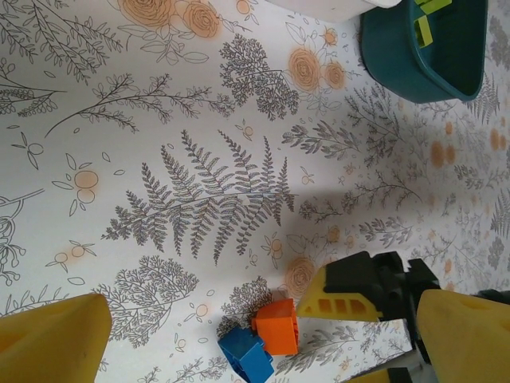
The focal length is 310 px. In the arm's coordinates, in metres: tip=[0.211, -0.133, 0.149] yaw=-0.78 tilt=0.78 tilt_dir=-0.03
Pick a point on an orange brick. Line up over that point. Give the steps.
Orange brick: pixel (278, 325)
Where the gripper would land: (141, 254)
Offset right in the picture ~ 0.097 m
Offset up in the picture ~ -0.062 m
Picture right, in the arm's axes = (cos(yaw), sin(yaw)) = (cos(-0.78), sin(-0.78)) = (0.711, -0.703)
Picture up, in the arm's axes = (-sin(yaw), cos(yaw)) = (0.703, 0.711)
Move = offset right * picture right + offset up * picture up = 0.097 * (0.711, -0.703) + (-0.062) * (0.703, 0.711) = (0.025, -0.112) m
New position = tip + move = (0.211, -0.133) + (0.025, -0.112) = (0.236, -0.245) m
Length of the move = sqrt(0.025**2 + (-0.112)**2) = 0.115 m
Lined up already (within 0.02 m)? 0.115 >= 0.02, so no
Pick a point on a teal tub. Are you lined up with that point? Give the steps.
Teal tub: pixel (426, 72)
Where the gripper would land: (141, 254)
Offset right in the picture ~ 0.244 m
Offset up in the picture ~ 0.157 m
Picture right, in the arm's axes = (cos(yaw), sin(yaw)) = (cos(-0.78), sin(-0.78)) = (0.711, -0.703)
Picture up, in the arm's axes = (-sin(yaw), cos(yaw)) = (0.703, 0.711)
Move = offset right * picture right + offset up * picture up = 0.244 * (0.711, -0.703) + 0.157 * (0.703, 0.711) = (0.284, -0.060) m
New position = tip + move = (0.211, -0.133) + (0.284, -0.060) = (0.495, -0.193) m
Length of the move = sqrt(0.284**2 + (-0.060)**2) = 0.290 m
Lined up (within 0.02 m)? 0.290 >= 0.02, so no
